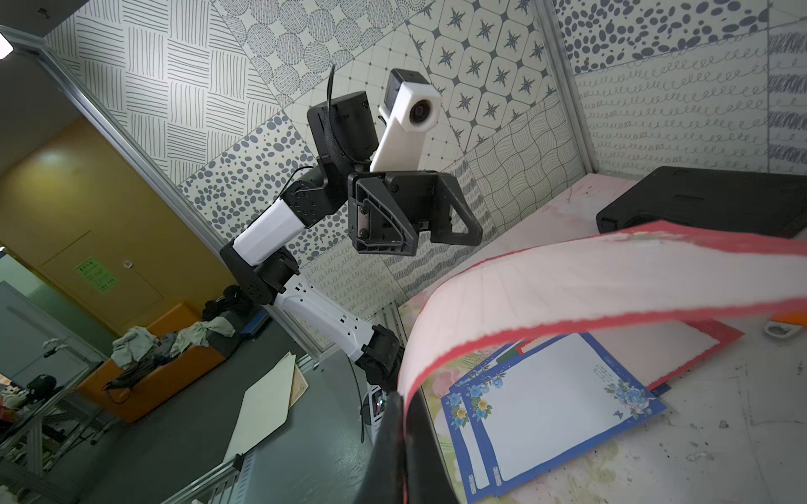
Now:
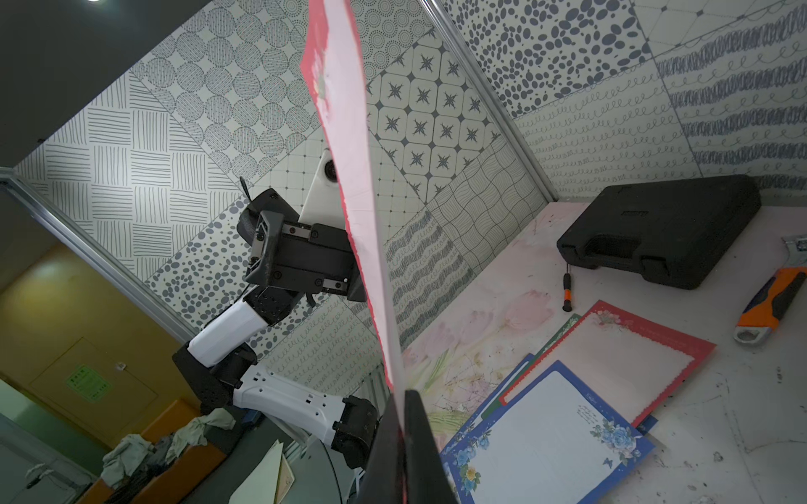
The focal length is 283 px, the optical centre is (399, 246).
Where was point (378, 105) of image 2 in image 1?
[436, 32]
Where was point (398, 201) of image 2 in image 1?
[438, 145]
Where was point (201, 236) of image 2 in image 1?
[236, 148]
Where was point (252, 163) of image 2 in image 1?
[294, 77]
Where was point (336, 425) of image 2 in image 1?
[364, 347]
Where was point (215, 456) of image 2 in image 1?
[215, 357]
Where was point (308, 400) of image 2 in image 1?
[342, 319]
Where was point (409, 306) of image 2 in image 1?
[430, 253]
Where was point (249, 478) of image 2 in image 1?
[262, 380]
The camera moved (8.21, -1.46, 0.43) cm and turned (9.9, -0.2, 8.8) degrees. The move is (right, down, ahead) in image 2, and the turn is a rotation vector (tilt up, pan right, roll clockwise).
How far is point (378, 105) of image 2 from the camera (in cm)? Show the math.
Match in image 1: (436, 32)
Lens distortion: small, but non-square pixels can throw off triangulation
Estimated depth ≈ 76.2 cm
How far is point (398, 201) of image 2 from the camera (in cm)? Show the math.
Match in image 1: (438, 145)
Lens distortion: small
Without the rotation = (438, 145) rotated by (-9.9, 0.2, -8.8) degrees = (426, 193)
Parallax in x = 426 - 398 = 28 px
Pixels from centre = 426 - 399 = 27 px
Depth = (focal length · move right - pixels from centre · move ahead) / parallax = (283 · 8.21 - 27 · 0.43) / 28 = (2323.43 - 11.61) / 28 = 2311.82 / 28 = 82.6 cm
